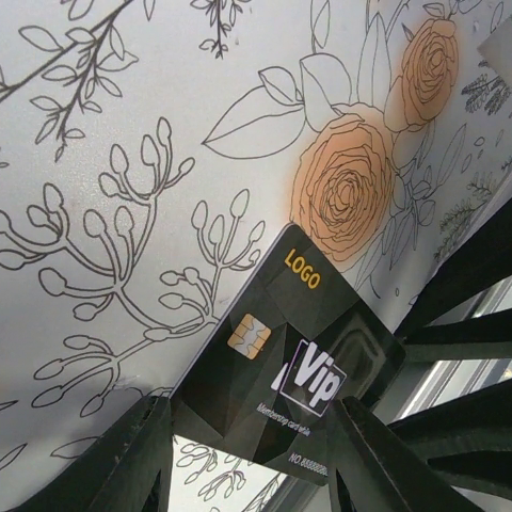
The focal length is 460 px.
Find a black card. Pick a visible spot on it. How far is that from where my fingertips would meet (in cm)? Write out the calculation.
Where the fingertips would meet: at (250, 421), depth ≈ 9.5 cm
Black card: at (301, 349), depth ≈ 12.2 cm
Forward = object depth - fingertip depth = 12.2 - 9.5 = 2.7 cm
Right of the fingertips ≈ 1.4 cm
Down from the fingertips ≈ -1.0 cm
Total distance = √(forward² + right² + down²) = √(2.7² + 1.4² + (-1.0)²) = 3.2 cm
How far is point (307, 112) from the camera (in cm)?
9.8
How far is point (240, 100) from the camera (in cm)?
8.6
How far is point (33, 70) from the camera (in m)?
0.063
